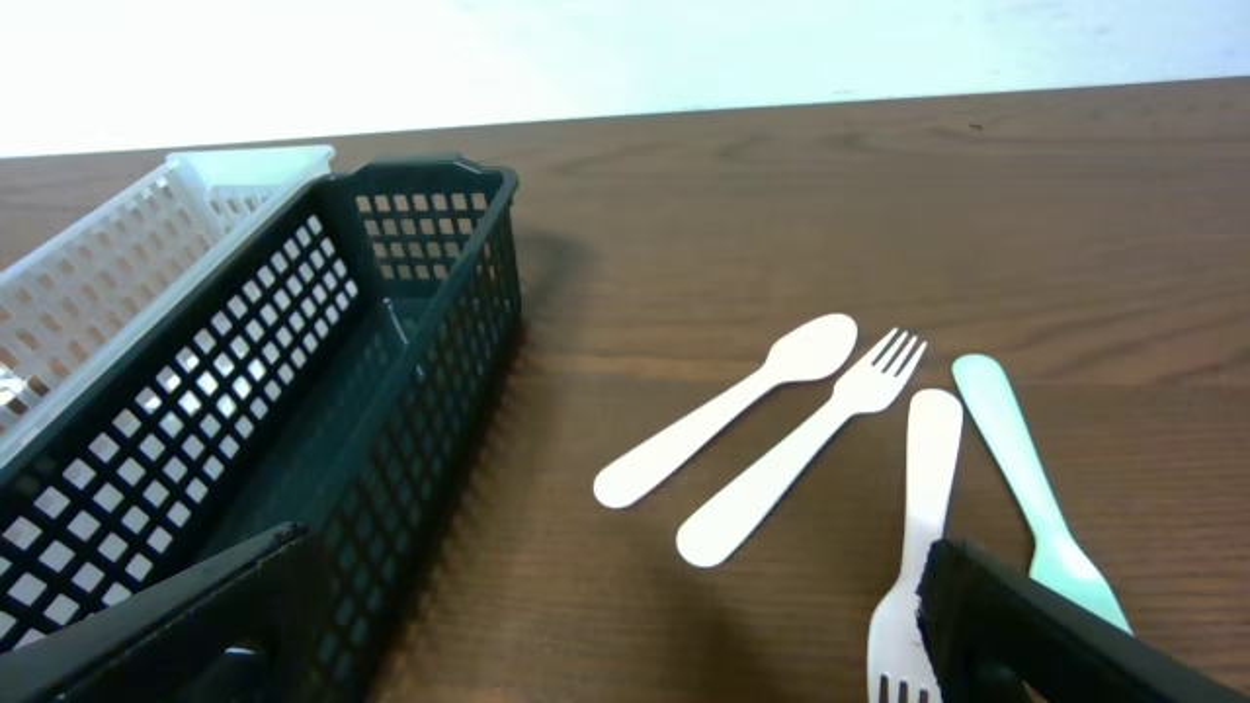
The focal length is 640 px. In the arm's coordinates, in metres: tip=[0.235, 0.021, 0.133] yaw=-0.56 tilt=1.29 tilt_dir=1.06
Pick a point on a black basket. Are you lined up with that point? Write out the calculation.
Black basket: at (295, 393)
Where the gripper would land, going straight down: below the image
Gap right in the image ≈ -0.197 m
Gap up in the image ≈ 0.188 m
Image right, in the arm's axes = (cos(yaw), sin(yaw)) = (cos(-0.56), sin(-0.56)) = (0.847, -0.531)
Image up, in the arm's axes = (-sin(yaw), cos(yaw)) = (0.531, 0.847)
Move = gap right * image right + gap up * image up = -0.197 * (0.847, -0.531) + 0.188 * (0.531, 0.847) = (-0.067, 0.264) m
Target = tip + move = (0.235, 0.021) + (-0.067, 0.264) = (0.168, 0.285) m
Distance to move = sqrt((-0.067)^2 + 0.264^2) = 0.272 m
Lined up (within 0.02 m)? 0.272 >= 0.02, so no
